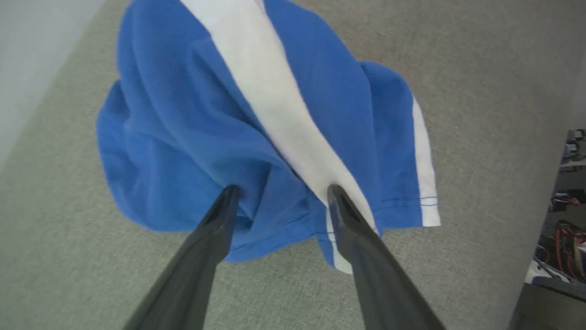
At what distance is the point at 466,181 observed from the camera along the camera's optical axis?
0.170 metres

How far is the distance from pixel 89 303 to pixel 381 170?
9.28 inches

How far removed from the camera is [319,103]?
0.111 meters

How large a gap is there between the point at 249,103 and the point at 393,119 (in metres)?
0.101

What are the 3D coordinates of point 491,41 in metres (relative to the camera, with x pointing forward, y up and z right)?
(0.186, 0.109, 0.175)

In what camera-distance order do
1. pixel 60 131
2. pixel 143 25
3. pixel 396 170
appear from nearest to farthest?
pixel 143 25, pixel 396 170, pixel 60 131

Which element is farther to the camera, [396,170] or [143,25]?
[396,170]

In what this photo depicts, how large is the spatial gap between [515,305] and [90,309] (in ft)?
1.067

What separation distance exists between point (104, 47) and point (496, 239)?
38.8 centimetres

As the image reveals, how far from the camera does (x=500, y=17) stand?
19.0 centimetres

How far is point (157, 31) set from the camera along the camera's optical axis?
94mm

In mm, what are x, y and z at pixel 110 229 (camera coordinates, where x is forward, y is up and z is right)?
(169, -50, -141)

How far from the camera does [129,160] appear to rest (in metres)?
0.142

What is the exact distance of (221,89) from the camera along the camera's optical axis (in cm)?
9.6

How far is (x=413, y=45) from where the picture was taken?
181 millimetres

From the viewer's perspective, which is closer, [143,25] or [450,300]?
[143,25]

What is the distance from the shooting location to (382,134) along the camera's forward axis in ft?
0.497

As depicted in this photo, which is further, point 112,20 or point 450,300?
point 112,20

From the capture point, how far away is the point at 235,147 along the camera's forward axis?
0.310ft

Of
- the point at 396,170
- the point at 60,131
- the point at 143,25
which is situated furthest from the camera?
the point at 60,131

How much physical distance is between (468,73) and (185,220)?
238mm

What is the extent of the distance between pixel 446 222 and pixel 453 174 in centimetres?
3.7

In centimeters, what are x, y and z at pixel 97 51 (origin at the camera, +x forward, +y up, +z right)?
(21.2, 11.3, -19.5)
